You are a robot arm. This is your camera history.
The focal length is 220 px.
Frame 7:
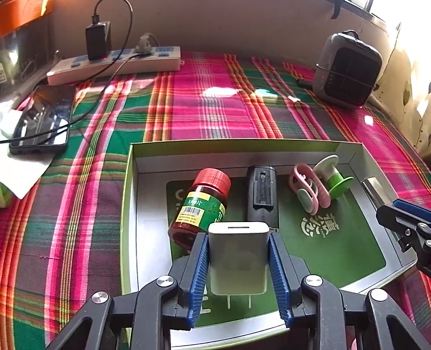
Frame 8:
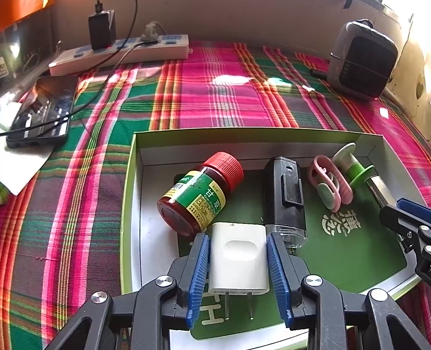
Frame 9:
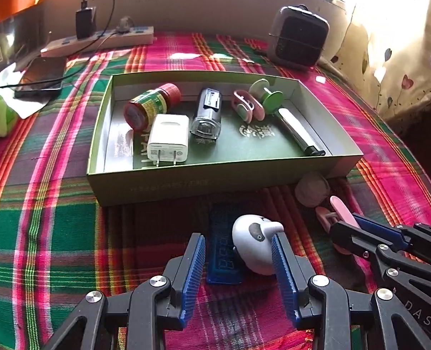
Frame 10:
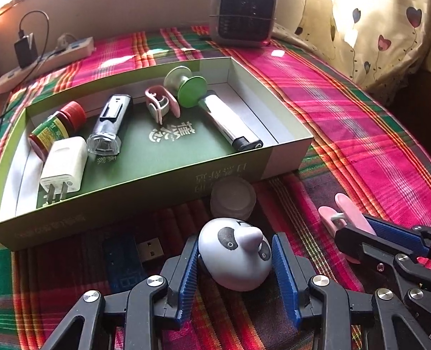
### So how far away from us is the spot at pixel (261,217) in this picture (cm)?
approximately 14.1 cm

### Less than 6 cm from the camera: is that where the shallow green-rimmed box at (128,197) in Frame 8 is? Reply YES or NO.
NO

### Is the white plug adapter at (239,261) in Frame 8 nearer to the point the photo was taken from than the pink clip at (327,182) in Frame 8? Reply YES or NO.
YES

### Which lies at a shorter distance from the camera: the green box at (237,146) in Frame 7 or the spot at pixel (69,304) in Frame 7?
the spot at pixel (69,304) in Frame 7

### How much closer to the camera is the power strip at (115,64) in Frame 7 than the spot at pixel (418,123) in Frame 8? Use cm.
7.8 cm

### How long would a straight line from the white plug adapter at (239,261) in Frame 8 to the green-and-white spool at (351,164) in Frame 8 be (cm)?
approximately 12.7 cm

